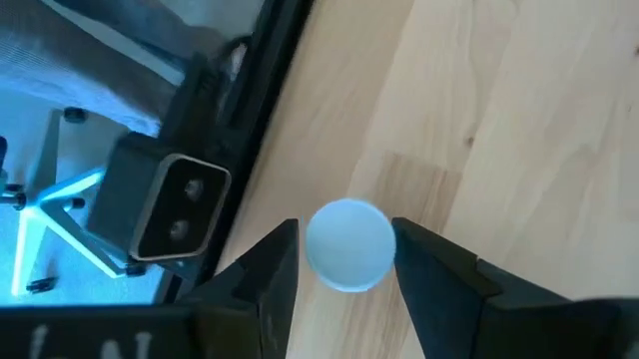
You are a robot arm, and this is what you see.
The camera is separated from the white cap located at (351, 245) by 93 millimetres.
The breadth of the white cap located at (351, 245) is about 26 millimetres.
